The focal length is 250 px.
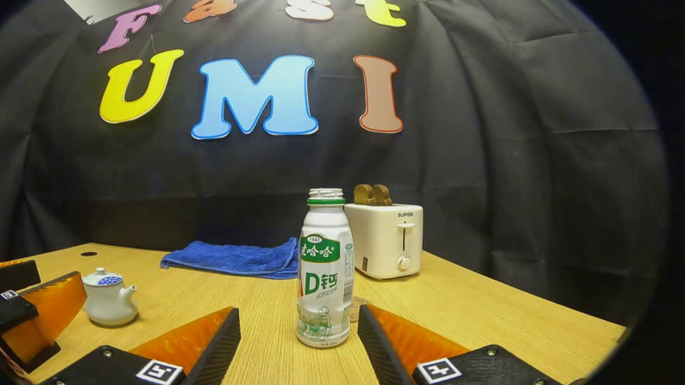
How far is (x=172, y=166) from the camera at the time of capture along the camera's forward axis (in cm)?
50.0

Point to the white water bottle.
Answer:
(325, 270)

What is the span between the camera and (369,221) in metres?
0.429

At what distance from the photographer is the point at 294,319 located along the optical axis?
277 millimetres

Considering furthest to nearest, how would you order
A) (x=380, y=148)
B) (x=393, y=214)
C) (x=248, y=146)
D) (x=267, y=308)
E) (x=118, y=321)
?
(x=380, y=148)
(x=248, y=146)
(x=393, y=214)
(x=267, y=308)
(x=118, y=321)

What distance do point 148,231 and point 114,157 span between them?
0.264 meters

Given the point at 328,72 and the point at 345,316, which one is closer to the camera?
the point at 345,316

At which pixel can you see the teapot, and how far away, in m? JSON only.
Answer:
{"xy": [110, 298], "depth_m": 0.158}

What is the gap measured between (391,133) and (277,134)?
1.005 ft

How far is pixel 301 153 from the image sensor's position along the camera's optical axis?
0.575 meters

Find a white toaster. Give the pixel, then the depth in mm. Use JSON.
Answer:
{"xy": [387, 238], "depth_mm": 414}

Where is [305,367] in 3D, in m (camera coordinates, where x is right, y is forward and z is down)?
(-0.027, 0.180, 0.190)

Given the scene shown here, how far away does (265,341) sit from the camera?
0.219m

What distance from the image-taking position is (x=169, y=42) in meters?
0.500

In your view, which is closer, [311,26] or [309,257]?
[309,257]

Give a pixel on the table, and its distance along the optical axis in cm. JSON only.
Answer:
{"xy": [482, 315], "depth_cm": 26.7}

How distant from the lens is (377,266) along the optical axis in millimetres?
416

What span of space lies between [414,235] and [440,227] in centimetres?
28.5

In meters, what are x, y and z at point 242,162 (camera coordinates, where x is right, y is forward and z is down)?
(-0.230, 0.538, -0.081)

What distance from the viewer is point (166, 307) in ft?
0.807

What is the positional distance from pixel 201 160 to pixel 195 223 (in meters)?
0.180
